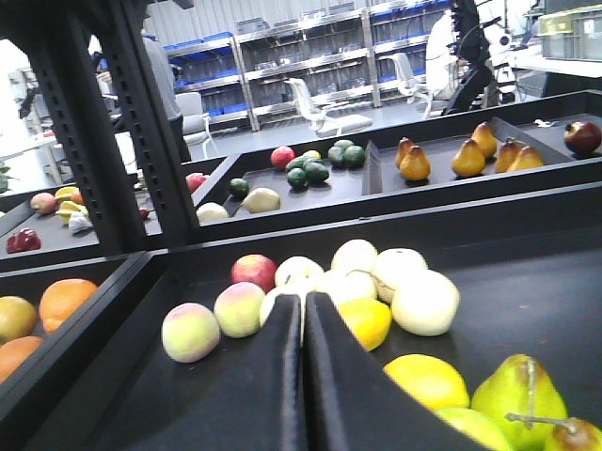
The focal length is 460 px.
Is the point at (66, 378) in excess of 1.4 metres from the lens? No.
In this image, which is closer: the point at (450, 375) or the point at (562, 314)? The point at (450, 375).
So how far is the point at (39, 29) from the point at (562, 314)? 0.896 metres.
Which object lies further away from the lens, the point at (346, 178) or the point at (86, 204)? The point at (346, 178).
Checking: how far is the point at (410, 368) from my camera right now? 0.454 metres.
